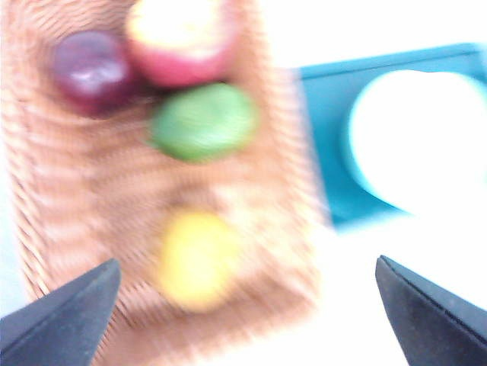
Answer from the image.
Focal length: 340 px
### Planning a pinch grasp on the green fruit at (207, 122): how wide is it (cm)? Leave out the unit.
5.5

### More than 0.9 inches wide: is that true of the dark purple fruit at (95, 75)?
Yes

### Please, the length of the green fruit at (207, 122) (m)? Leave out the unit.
0.086

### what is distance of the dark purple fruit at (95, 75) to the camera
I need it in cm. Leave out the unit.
24.4

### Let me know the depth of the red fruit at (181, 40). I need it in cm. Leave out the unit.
24.3

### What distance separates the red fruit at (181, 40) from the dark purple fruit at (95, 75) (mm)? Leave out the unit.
65

